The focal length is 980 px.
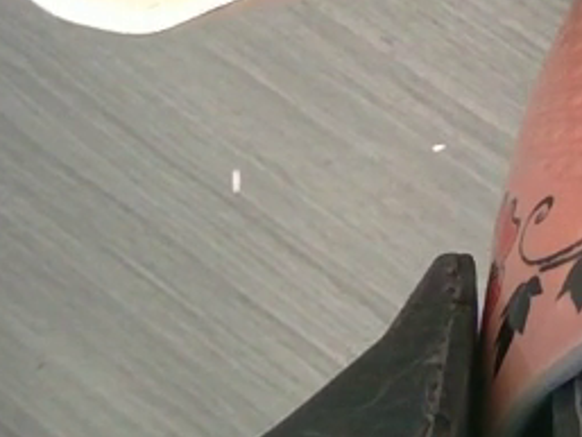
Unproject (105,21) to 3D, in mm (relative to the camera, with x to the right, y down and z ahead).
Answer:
(-29, -32, 168)

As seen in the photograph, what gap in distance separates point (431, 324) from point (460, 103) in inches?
6.19

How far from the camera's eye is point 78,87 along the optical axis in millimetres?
331

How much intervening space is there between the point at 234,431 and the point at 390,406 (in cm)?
26.0

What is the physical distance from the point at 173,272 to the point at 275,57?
8.5 cm

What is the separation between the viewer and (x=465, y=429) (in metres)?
0.099

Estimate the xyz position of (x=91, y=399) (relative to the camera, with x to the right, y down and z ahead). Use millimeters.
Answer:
(-66, 63, 374)

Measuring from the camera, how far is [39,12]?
1.081ft

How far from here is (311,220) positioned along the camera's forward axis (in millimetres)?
299

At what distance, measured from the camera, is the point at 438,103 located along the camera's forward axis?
0.866 ft

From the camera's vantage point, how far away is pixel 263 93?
0.964 ft

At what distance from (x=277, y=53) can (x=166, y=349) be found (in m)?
0.114

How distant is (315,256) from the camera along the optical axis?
302mm

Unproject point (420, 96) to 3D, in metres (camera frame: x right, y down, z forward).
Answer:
(0.035, -0.033, 0.266)

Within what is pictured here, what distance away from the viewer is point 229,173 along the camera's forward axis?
1.015ft

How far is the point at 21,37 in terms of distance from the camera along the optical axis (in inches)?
13.28

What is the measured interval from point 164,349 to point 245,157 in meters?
0.080

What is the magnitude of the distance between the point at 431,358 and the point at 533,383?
0.037 ft
